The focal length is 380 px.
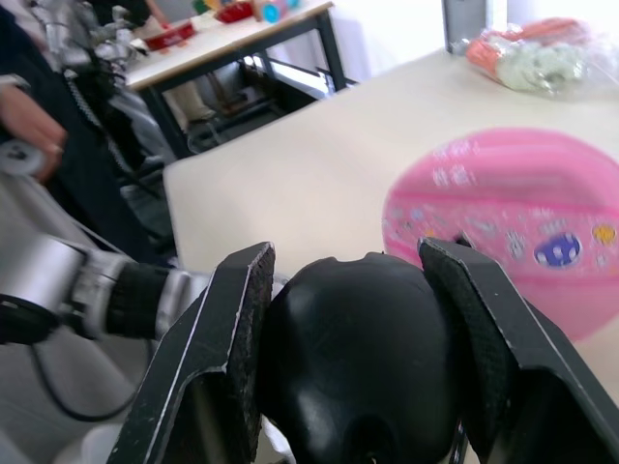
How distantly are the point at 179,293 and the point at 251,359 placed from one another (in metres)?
0.239

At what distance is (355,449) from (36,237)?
0.324 m

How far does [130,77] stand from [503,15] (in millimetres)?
1173

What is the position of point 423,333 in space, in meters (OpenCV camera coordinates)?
(0.020, 0.018, 0.068)

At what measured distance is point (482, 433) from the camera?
0.215 feet

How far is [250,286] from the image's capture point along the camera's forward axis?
0.244 ft

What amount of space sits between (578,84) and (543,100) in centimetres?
4.6

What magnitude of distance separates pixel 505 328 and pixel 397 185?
0.265 metres

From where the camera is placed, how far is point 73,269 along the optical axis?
289 millimetres

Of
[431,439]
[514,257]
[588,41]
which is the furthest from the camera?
[588,41]

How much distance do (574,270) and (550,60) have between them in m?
0.460

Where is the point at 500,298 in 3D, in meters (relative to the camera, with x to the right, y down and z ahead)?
(0.033, 0.012, 0.066)

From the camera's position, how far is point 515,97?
585mm

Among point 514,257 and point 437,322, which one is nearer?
point 437,322

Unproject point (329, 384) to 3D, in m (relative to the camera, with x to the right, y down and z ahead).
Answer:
(0.003, 0.026, 0.064)

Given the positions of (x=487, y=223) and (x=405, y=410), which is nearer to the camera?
(x=405, y=410)

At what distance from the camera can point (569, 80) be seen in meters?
0.530

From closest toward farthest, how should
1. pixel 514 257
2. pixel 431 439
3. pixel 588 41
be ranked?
pixel 431 439 → pixel 514 257 → pixel 588 41

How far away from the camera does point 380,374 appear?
2.48 inches

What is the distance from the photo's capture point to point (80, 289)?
0.930 ft

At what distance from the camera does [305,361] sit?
67mm

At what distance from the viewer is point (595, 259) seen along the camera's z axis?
0.695 ft

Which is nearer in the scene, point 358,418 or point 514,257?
point 358,418
